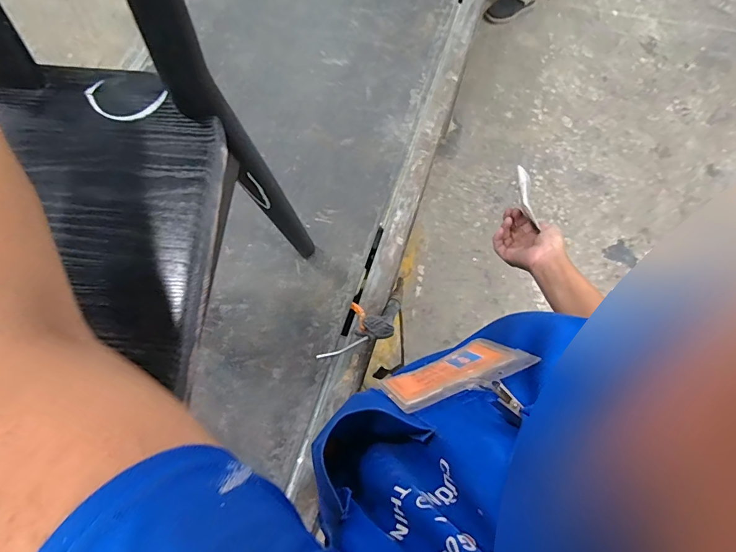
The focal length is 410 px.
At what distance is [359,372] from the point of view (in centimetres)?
67.9

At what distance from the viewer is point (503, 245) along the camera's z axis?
0.62m

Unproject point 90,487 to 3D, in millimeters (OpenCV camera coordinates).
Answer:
(-85, 65, 126)

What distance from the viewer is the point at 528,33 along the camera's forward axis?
6.089ft

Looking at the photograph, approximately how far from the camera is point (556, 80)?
180.1cm

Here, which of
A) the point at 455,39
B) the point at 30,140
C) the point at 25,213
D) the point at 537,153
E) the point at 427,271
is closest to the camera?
the point at 25,213

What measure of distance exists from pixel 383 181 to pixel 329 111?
0.20 m

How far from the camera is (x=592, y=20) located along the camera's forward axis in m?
1.92

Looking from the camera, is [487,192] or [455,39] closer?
[455,39]

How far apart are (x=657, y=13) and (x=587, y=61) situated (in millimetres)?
475

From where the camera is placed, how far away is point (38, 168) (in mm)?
312

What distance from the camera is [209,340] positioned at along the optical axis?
27.32 inches

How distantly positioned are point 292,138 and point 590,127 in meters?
1.44

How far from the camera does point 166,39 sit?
25.7 centimetres

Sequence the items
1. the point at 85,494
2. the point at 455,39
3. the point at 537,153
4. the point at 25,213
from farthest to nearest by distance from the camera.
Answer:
the point at 537,153
the point at 455,39
the point at 25,213
the point at 85,494

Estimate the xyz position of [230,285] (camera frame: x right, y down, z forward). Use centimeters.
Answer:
(-24.5, 1.7, 73.0)

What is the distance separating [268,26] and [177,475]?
1.03 metres

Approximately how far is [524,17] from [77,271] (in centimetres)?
220.4

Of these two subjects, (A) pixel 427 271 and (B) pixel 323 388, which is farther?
(A) pixel 427 271

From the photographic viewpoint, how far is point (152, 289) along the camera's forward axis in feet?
0.91

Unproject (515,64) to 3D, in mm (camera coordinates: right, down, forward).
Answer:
(649, -929, 1800)

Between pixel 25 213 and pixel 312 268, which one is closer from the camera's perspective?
pixel 25 213

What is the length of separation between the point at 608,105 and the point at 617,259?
70.3 cm
